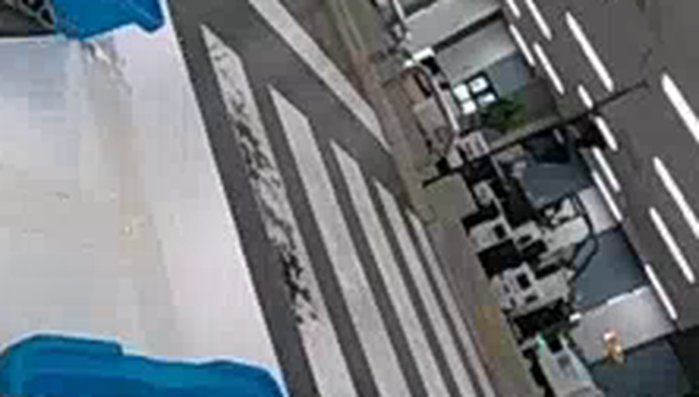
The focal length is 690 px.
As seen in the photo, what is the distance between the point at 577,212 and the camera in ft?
31.33

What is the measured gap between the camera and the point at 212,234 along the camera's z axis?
2.168 ft

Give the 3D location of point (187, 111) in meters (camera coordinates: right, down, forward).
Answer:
(-0.181, -0.096, 0.753)

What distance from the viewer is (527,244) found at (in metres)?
9.62

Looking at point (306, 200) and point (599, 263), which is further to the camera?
point (599, 263)

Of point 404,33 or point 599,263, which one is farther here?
point 599,263

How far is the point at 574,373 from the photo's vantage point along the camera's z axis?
30.040 ft

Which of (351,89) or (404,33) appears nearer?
(351,89)

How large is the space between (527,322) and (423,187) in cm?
347.2

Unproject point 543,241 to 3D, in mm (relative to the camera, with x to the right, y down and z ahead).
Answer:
(2645, 592, 9605)

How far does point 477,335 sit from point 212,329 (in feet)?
22.52

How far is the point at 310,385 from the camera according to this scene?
8.654ft

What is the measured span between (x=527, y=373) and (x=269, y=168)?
16.738ft

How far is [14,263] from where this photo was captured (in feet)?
1.29

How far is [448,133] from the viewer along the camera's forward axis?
8.12 m

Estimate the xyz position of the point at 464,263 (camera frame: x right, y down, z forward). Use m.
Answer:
(1.256, 0.720, 7.668)

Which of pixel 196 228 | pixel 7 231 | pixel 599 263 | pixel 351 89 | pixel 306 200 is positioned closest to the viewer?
pixel 7 231

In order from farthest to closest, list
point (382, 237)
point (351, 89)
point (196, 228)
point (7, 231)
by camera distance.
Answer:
1. point (351, 89)
2. point (382, 237)
3. point (196, 228)
4. point (7, 231)

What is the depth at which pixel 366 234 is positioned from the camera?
456.2 centimetres

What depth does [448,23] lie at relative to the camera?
8.36m

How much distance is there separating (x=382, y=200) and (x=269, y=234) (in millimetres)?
2845

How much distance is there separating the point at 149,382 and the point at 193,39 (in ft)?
10.15

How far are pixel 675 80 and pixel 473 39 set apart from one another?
2695 mm
